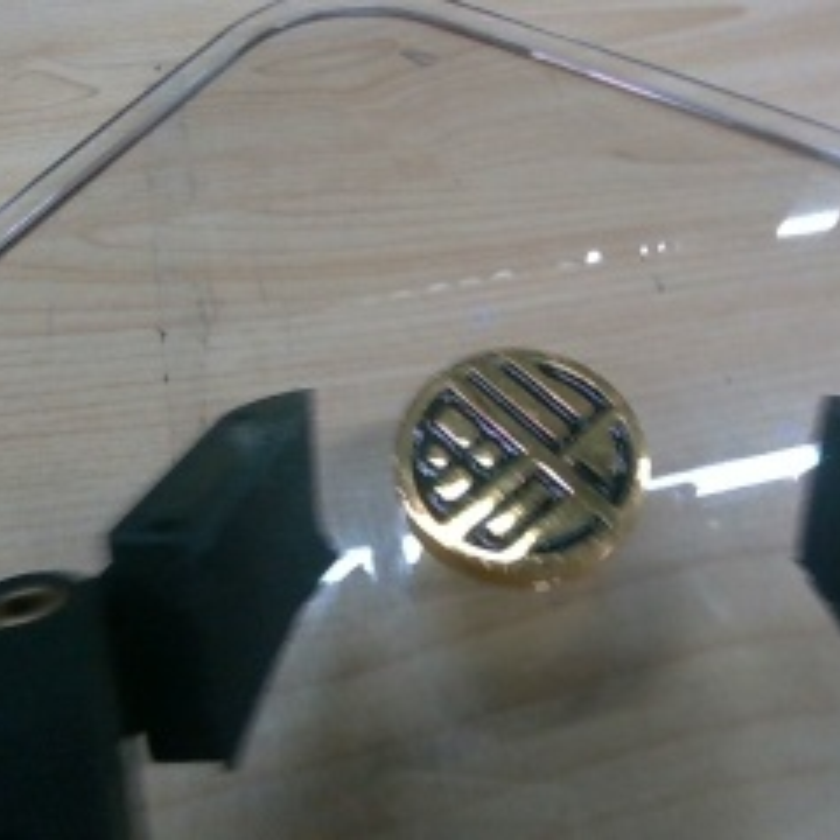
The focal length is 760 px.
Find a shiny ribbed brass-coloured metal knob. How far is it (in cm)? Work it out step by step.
Pixel: (523, 456)
Edges: (401, 427), (640, 507)
Size in the image = √((640 - 401)² + (507 - 427)²) = 252 px
Actual size ≈ 3.2 cm
Distance from the camera = focal length × actual size / size in the image = 760 × 3.2 / 252 = 9.7 cm
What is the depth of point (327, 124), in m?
0.18
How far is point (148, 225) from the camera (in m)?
0.16
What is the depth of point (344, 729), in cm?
11.2
